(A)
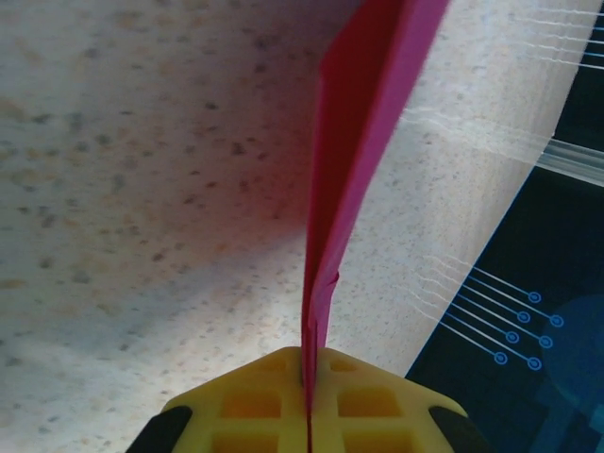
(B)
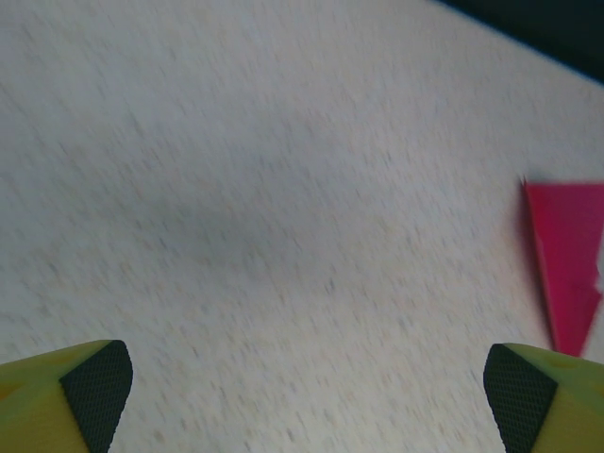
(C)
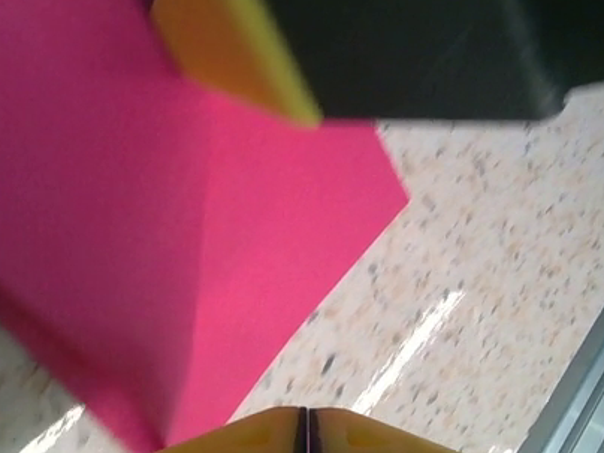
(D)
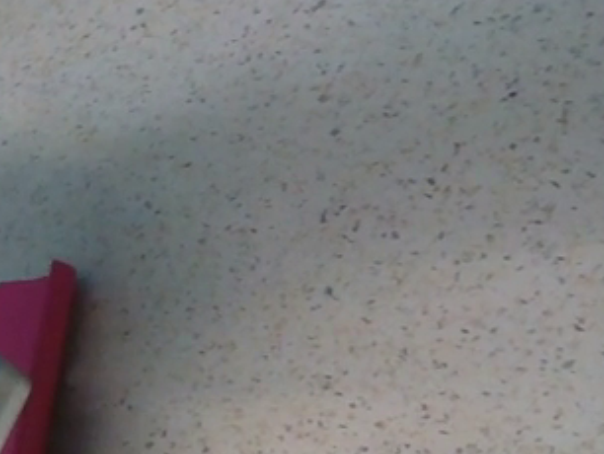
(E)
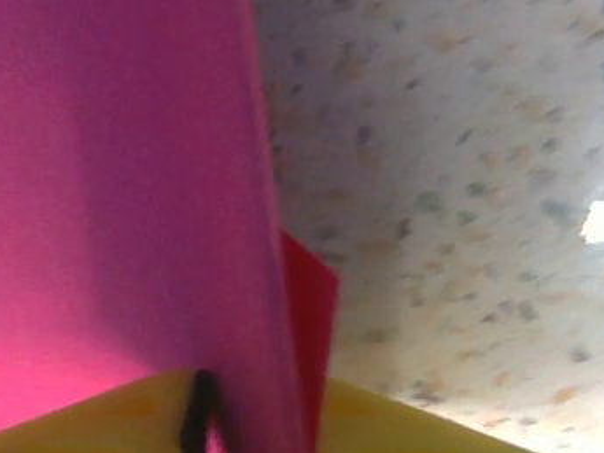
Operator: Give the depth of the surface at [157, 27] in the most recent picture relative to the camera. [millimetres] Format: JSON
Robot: {"estimate_mm": 81}
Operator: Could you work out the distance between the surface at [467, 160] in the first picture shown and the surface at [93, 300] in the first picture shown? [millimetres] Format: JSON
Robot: {"estimate_mm": 262}
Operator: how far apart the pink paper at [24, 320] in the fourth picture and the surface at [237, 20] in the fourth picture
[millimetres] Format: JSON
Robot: {"estimate_mm": 173}
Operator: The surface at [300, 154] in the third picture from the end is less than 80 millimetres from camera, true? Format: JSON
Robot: {"estimate": false}
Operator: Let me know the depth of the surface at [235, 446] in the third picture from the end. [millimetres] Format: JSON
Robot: {"estimate_mm": 75}
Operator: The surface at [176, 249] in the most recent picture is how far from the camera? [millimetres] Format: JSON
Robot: {"estimate_mm": 95}
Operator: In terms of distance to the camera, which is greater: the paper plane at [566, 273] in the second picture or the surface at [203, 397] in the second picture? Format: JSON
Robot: {"estimate": "paper plane at [566, 273] in the second picture"}
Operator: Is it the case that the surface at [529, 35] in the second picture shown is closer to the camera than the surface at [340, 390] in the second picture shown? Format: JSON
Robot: {"estimate": false}
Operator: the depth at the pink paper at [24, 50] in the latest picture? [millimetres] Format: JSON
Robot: {"estimate_mm": 85}
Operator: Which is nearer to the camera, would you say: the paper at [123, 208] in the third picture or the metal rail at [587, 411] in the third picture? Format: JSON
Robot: {"estimate": "paper"}
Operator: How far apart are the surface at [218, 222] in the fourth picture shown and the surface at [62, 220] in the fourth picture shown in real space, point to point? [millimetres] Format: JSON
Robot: {"estimate_mm": 102}
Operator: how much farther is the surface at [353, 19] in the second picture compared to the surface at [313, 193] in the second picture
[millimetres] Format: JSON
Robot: {"estimate_mm": 102}
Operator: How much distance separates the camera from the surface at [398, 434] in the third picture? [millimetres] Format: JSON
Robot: {"estimate_mm": 79}
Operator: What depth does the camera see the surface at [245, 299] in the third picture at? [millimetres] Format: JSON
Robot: {"estimate_mm": 130}
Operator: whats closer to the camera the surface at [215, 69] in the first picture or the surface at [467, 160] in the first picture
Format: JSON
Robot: {"estimate": "surface at [215, 69] in the first picture"}
